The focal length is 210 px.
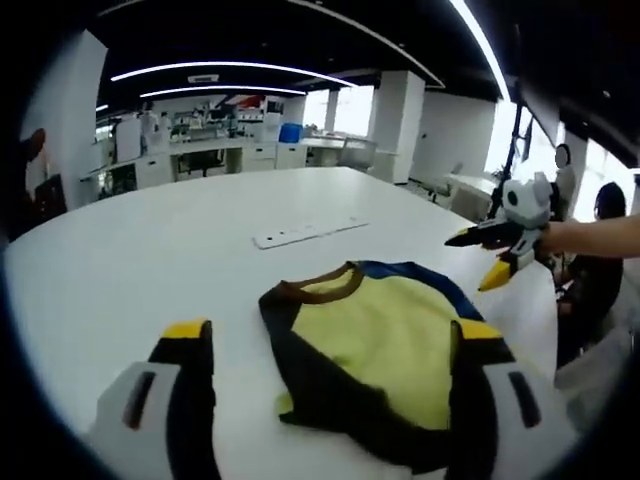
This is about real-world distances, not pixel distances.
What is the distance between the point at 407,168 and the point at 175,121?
6613 mm

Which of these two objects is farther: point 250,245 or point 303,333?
point 250,245

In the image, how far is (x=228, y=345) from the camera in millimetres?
203

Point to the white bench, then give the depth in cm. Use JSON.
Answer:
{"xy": [150, 250], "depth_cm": 31.3}

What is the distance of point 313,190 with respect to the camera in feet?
2.400

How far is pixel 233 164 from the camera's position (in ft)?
7.473

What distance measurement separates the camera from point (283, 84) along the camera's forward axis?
18.457 feet

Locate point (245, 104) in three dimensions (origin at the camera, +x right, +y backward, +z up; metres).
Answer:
(-2.690, -5.415, 4.127)

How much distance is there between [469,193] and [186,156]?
3677 mm

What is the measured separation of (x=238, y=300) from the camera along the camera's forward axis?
0.268m

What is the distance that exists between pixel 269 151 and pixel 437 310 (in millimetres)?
2327

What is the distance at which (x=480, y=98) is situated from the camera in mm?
3175

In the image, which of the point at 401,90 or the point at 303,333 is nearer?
the point at 303,333

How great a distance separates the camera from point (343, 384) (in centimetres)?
15.1

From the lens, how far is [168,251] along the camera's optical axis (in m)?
0.325

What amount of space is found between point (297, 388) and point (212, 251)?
300 millimetres

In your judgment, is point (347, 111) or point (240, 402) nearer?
point (240, 402)

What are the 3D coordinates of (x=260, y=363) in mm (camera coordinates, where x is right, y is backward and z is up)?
(-77, -193, -144)
